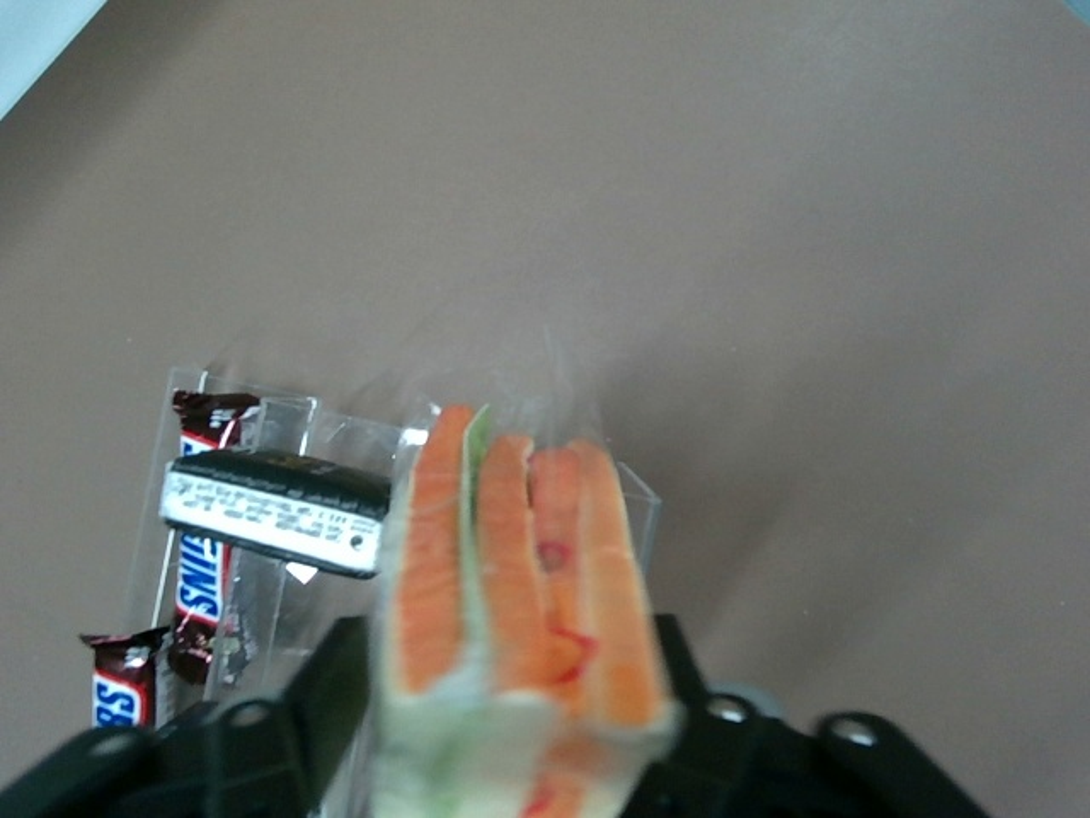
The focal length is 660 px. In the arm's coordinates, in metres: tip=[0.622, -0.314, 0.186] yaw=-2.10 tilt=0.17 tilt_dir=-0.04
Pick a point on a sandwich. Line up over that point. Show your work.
Sandwich: at (520, 581)
Where the gripper would land: (511, 635)
Offset right in the picture ≈ 0.006 m
Offset up in the picture ≈ 0.019 m
Picture right, in the arm's axes = (cos(yaw), sin(yaw)) = (cos(-2.10), sin(-2.10)) = (-0.505, -0.863)
Picture up, in the arm's axes = (-sin(yaw), cos(yaw)) = (0.863, -0.505)
Move = offset right * picture right + offset up * picture up = 0.006 * (-0.505, -0.863) + 0.019 * (0.863, -0.505) = (0.013, -0.015) m
New position = tip + move = (0.622, -0.314) + (0.013, -0.015) = (0.635, -0.329) m
Distance to move = sqrt(0.013^2 + (-0.015)^2) = 0.01985 m
Lined up before moving (within 0.02 m)? 0.01985 < 0.02, so yes
